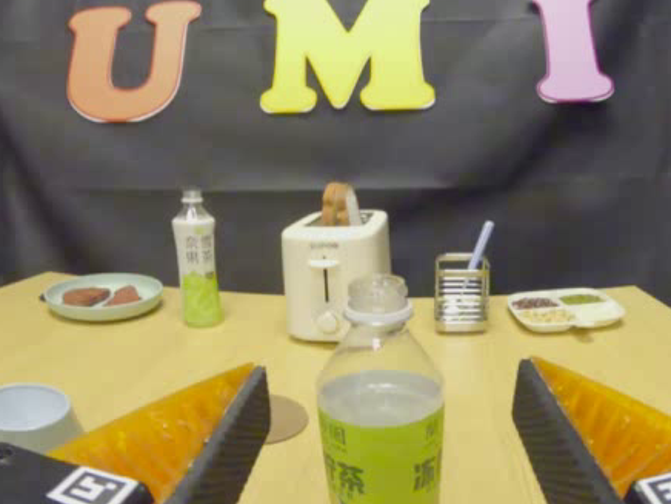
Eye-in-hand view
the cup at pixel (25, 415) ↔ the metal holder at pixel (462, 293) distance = 543 mm
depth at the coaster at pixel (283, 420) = 424 mm
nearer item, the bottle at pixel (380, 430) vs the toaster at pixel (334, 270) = the bottle
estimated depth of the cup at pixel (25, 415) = 251 mm
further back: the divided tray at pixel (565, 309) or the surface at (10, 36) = the surface at (10, 36)
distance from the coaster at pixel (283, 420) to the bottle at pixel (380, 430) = 270 mm
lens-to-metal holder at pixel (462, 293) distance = 648 mm
